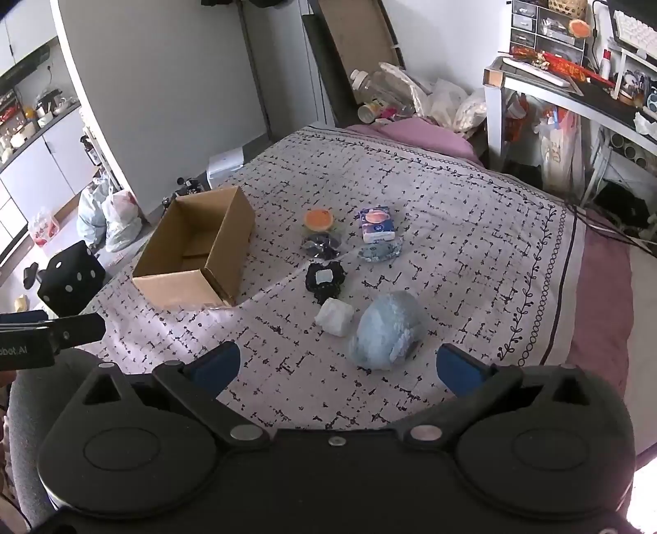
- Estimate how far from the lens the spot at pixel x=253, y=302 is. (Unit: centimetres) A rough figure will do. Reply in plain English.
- The depth is 46 centimetres.
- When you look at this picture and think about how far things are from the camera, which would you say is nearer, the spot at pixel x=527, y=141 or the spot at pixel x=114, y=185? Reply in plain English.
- The spot at pixel x=527, y=141, it seems.
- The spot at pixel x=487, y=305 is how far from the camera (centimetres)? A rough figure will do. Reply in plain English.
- The camera is 40 centimetres from the spot at pixel x=487, y=305.
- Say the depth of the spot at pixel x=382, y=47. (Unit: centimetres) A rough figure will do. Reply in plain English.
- Around 91 centimetres.
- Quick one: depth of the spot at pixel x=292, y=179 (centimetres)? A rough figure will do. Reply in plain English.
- Roughly 66 centimetres.
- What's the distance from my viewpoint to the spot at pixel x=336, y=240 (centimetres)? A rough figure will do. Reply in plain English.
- 48 centimetres from the camera.
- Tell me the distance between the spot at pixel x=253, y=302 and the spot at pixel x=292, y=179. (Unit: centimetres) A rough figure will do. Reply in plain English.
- Approximately 33 centimetres.
